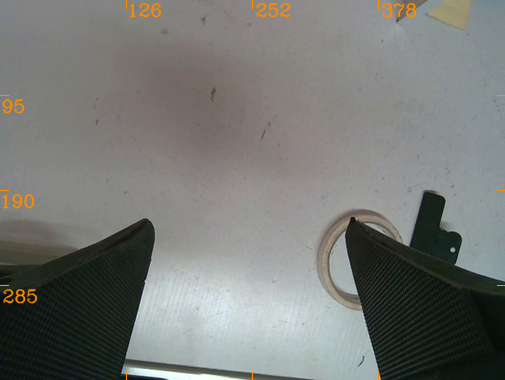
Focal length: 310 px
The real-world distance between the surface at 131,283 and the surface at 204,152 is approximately 16 centimetres.
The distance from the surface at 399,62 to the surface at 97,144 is 29 centimetres.
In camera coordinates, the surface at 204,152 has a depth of 27 centimetres.
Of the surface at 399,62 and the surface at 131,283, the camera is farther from the surface at 399,62.
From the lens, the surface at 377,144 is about 31 centimetres away.
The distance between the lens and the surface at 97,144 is 25 centimetres.
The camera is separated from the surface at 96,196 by 25 centimetres.
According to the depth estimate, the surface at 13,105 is 23 centimetres from the camera.
